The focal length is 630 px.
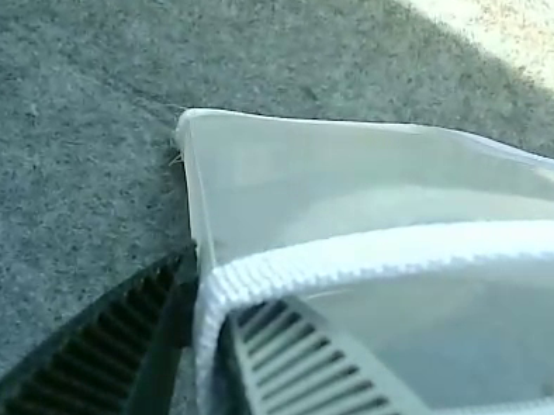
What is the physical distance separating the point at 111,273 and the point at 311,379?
0.706 ft

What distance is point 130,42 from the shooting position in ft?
1.010

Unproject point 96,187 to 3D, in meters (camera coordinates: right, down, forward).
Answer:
(-0.087, -0.009, 0.299)

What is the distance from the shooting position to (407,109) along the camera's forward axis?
1.055 feet

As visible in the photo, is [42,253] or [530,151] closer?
[42,253]

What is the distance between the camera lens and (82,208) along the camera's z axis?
0.976ft

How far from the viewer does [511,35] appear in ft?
1.092

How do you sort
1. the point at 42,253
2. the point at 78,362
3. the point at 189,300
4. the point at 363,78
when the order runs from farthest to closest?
the point at 363,78 → the point at 42,253 → the point at 189,300 → the point at 78,362

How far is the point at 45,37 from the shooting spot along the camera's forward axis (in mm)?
303

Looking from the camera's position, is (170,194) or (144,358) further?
(170,194)

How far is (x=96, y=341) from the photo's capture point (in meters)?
0.104

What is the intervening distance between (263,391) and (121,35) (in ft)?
0.825

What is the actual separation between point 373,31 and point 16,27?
7.06 inches

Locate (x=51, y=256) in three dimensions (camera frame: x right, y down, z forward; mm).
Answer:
(-106, 23, 294)

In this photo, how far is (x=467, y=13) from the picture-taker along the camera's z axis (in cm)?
33.1

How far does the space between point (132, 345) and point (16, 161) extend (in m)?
0.220

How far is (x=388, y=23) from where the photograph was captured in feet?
1.067

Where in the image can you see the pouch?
(362, 184)
